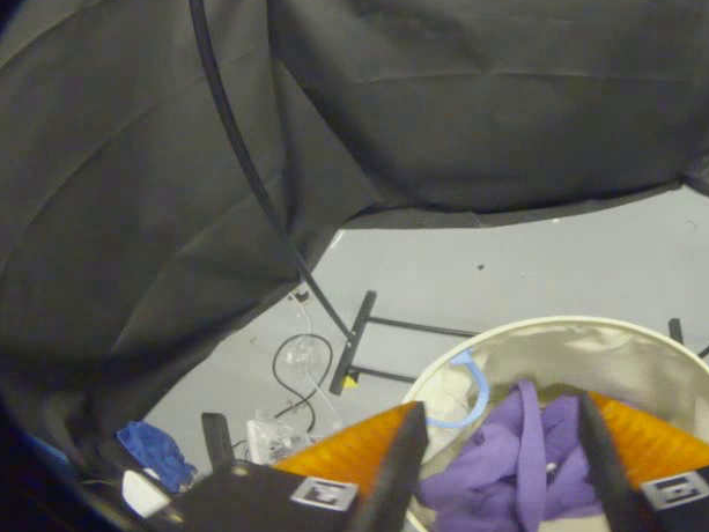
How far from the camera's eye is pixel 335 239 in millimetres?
1380

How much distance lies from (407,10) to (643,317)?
1099mm

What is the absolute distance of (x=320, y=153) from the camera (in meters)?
1.128

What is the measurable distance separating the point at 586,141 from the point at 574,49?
0.315m

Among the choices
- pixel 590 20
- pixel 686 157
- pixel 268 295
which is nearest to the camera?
pixel 590 20

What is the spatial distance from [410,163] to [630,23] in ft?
2.606

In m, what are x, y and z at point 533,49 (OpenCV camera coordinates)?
(0.390, -0.600, 0.668)

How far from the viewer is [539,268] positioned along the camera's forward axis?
955 millimetres

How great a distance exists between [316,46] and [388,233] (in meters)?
0.737

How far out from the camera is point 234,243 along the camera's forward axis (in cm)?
111.7

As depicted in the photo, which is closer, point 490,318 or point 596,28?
point 596,28

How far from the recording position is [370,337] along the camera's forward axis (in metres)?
1.055

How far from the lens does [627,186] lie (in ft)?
2.897

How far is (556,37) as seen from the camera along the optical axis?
61.8 centimetres

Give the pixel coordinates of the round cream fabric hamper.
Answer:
(676, 364)

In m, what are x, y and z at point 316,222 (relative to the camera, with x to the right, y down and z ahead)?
(-0.141, -0.169, 1.319)

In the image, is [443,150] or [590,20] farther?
[443,150]

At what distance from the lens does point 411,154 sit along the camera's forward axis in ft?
3.505
